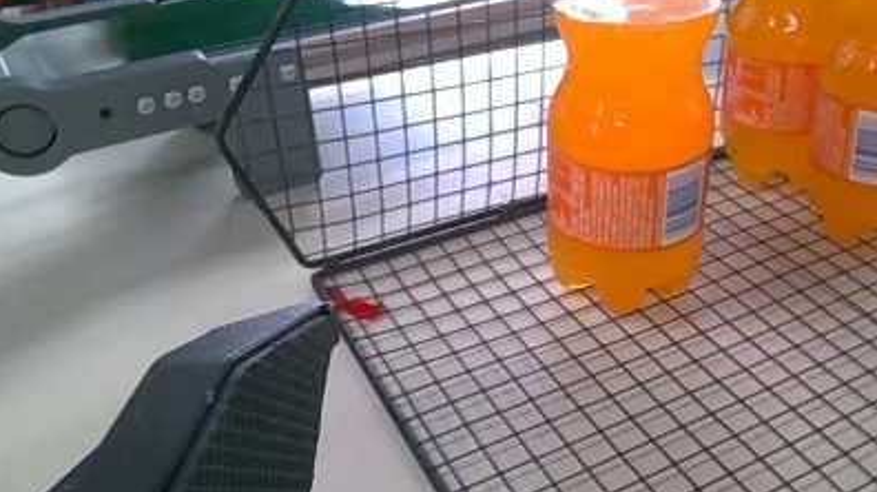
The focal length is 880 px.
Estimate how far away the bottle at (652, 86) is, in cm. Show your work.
Actual size ~ 5.2 cm
Endpoints: (562, 83), (708, 88)
Size in pixels = sqrt((708 - 562)**2 + (88 - 83)**2) = 146 px
Depth = focal length * actual size / size in pixels = 880 * 5.2 / 146 = 31.3 cm
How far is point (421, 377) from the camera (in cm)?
32.1
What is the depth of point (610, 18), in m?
0.287
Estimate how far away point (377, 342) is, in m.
0.338
